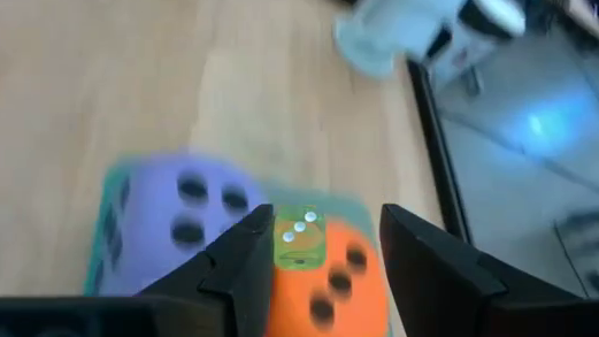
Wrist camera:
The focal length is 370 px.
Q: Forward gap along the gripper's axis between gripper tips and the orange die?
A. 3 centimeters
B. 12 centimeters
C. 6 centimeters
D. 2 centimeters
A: C
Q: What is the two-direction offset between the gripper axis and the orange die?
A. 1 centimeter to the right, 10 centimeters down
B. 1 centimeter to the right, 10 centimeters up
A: A
